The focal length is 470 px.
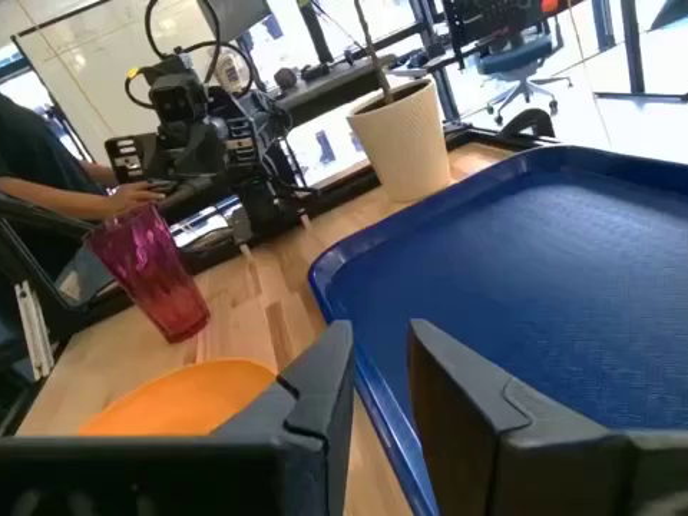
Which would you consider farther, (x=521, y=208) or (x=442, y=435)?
(x=521, y=208)

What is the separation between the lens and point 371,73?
1.153m

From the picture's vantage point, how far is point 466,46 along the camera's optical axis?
2.366 metres

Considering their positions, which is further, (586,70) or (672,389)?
(586,70)

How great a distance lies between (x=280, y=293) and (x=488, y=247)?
0.834ft

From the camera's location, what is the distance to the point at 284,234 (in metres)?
0.756

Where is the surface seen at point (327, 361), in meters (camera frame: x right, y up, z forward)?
(-0.003, -0.018, 0.080)

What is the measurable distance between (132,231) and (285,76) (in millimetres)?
1058

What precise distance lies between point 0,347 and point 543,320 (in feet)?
2.650

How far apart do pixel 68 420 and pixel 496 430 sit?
0.572m

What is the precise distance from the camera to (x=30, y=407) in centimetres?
56.4

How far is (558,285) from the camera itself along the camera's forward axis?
383mm

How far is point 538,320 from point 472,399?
0.319 meters

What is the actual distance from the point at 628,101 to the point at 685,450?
11.866 ft

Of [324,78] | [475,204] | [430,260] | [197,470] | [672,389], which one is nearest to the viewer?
[197,470]

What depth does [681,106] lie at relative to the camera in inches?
101.99

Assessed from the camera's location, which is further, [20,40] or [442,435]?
[20,40]

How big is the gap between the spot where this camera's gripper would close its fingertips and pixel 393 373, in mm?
274

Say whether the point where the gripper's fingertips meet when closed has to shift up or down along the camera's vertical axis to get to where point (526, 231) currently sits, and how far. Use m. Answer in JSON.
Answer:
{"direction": "up", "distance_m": 0.046}

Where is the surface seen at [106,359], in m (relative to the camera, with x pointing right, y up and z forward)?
(-0.314, -0.133, 0.605)

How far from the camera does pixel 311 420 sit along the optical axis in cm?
6.1

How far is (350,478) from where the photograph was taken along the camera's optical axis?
0.303 meters

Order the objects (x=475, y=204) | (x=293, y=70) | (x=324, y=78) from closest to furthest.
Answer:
(x=475, y=204), (x=324, y=78), (x=293, y=70)

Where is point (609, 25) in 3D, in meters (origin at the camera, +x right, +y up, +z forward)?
(1.998, 1.754, 3.504)

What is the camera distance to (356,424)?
343mm

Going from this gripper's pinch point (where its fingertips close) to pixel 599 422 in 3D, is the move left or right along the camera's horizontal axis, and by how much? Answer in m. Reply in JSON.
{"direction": "right", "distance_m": 0.138}

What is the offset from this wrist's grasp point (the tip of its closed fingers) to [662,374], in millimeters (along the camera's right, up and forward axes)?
(181, -51, 168)
